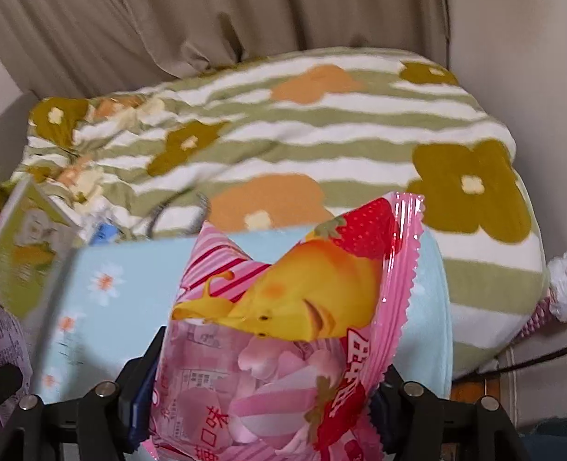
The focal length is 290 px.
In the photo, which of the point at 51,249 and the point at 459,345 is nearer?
the point at 51,249

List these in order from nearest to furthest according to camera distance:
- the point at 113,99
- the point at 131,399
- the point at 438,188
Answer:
the point at 131,399 < the point at 438,188 < the point at 113,99

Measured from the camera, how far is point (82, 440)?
0.130 feet

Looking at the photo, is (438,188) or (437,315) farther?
(438,188)

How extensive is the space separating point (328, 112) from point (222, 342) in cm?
63.9

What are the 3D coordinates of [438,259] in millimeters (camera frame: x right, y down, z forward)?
(118, 19, 193)

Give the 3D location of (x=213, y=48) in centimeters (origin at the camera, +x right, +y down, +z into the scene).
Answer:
(-24.9, -71.7, 92.0)

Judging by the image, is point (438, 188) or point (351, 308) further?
point (438, 188)

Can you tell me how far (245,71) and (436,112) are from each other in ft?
1.908

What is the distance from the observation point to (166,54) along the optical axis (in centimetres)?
88.4

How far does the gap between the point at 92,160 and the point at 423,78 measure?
1.061 m

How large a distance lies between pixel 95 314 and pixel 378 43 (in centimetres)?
120.6

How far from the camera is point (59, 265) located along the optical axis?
0.262 metres

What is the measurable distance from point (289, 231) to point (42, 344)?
0.972 feet

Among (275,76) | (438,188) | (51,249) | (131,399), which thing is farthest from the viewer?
(275,76)

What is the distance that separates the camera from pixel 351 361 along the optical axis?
0.247ft

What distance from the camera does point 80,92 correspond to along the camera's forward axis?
1.016m

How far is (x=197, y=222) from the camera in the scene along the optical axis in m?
0.499

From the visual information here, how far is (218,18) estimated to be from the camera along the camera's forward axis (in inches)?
32.15

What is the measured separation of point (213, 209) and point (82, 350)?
1.141ft

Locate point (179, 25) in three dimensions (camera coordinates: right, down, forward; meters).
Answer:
(-0.370, -0.801, 0.826)

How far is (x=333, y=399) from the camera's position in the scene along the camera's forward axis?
71mm

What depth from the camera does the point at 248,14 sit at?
2.698 feet
